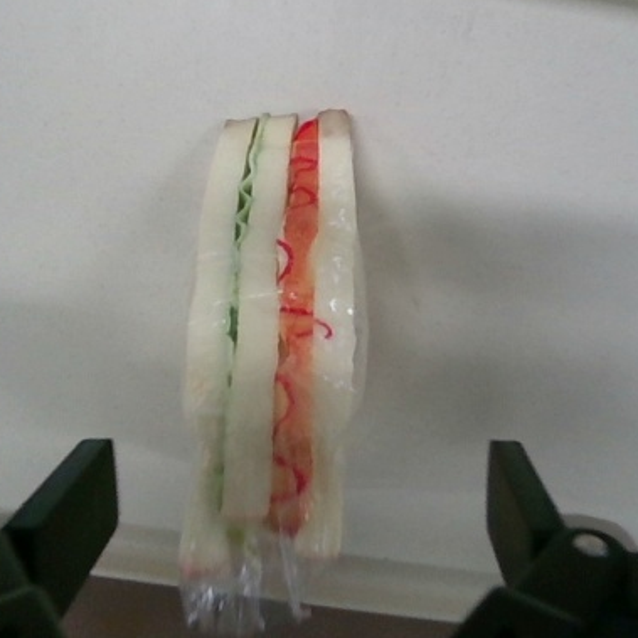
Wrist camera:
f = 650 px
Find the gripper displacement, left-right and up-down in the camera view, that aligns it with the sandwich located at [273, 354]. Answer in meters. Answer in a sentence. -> Translate 0.011 m to the left and 0.019 m up.
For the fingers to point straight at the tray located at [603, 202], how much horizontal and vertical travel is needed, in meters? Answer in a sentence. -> Move the gripper 0.107 m to the right and 0.053 m up.
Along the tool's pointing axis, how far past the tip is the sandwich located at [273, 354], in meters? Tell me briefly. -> 0.020 m from the fingertips.
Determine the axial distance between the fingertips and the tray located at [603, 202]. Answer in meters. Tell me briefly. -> Estimated 0.094 m.
